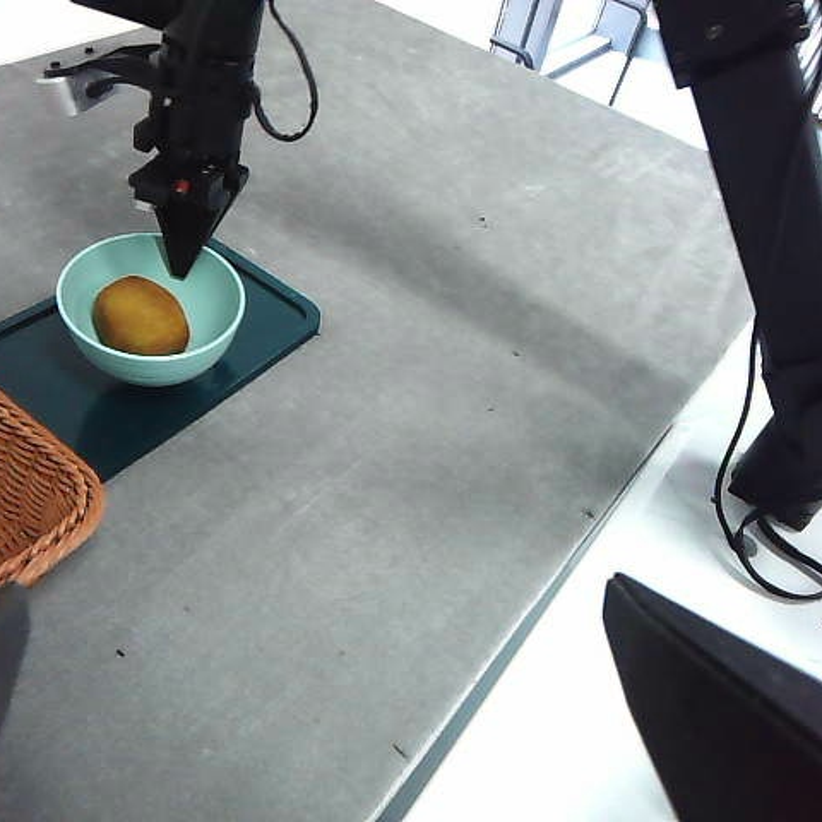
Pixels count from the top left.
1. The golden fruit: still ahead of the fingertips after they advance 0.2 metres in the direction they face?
Yep.
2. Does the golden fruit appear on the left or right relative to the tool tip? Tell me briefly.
Should be left.
